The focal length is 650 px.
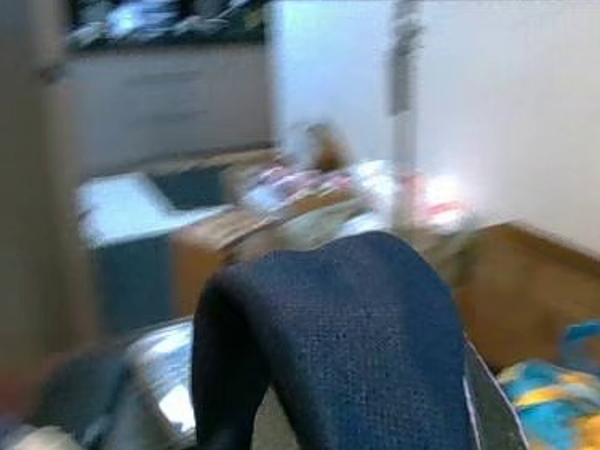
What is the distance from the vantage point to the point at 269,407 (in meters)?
0.078

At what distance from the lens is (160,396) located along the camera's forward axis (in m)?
0.544

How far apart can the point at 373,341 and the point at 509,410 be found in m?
0.020

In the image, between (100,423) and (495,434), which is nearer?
(495,434)

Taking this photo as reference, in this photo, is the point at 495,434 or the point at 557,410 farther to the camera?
the point at 557,410

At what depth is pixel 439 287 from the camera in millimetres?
95

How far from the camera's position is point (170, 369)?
541 mm

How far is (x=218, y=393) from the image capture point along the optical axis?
0.325 ft

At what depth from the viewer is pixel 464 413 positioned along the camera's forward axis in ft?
0.247

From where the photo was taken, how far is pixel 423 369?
0.077 meters

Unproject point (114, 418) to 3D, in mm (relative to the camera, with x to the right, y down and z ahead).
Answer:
(-149, 156, 539)

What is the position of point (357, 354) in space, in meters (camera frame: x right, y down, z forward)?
(0.007, 0.015, 0.077)

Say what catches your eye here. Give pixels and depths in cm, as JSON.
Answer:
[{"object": "navy blue garment", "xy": [346, 375], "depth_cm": 7.4}]

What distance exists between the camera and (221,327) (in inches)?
3.73

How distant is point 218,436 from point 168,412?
1.502ft

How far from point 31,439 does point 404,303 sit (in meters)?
0.319
